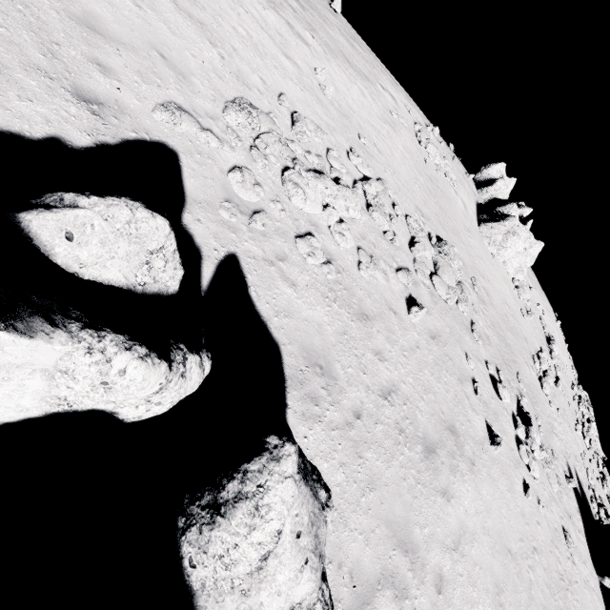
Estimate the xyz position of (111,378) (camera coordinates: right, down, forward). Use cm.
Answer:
(-157, 60, 247)

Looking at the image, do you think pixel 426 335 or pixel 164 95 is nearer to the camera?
pixel 164 95

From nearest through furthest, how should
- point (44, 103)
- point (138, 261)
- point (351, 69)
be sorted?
point (138, 261), point (44, 103), point (351, 69)

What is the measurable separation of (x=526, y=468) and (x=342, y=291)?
1226 cm

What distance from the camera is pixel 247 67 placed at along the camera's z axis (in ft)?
33.6

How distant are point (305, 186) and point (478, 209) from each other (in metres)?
21.3

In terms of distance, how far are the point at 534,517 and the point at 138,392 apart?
52.6ft

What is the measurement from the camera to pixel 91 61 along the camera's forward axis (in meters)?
6.11

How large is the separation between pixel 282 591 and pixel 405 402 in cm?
676

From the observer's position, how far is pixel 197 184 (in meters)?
6.69

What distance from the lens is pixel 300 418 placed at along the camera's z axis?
6.05m

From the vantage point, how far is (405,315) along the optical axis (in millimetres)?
10656

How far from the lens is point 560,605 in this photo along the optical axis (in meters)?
10.9

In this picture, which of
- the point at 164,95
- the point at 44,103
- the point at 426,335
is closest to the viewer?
the point at 44,103

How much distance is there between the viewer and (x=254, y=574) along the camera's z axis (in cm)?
271

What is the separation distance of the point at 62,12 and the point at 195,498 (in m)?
9.23

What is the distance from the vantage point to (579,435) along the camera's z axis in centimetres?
2416

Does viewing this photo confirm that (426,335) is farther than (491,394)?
No

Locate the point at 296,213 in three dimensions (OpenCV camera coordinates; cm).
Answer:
(-23, -263, 872)

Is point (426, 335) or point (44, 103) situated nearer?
point (44, 103)

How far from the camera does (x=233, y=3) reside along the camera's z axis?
37.5 ft

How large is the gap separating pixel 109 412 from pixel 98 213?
1.84 meters

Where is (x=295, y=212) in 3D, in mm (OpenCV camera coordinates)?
(-259, -2654, 8711)
